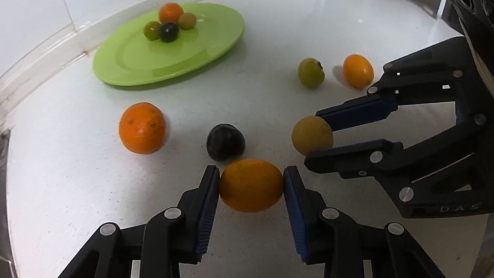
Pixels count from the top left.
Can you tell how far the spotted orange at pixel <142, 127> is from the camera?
0.149 meters
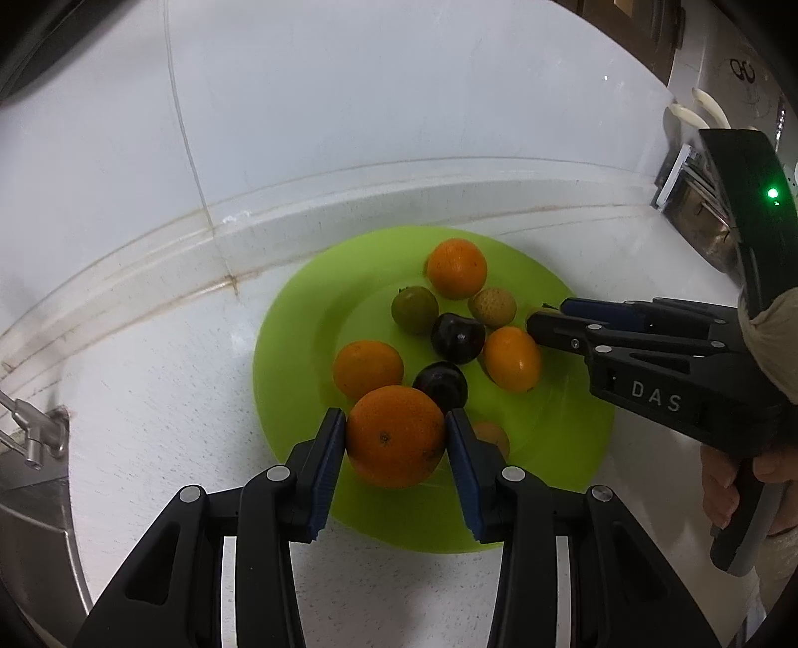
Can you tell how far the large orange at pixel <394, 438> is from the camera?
0.101 meters
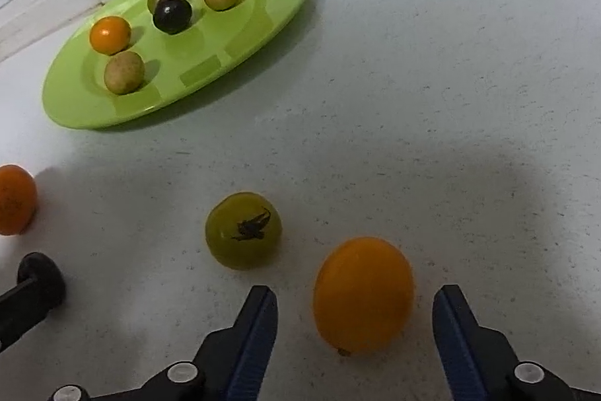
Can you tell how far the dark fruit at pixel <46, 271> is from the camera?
0.144 meters
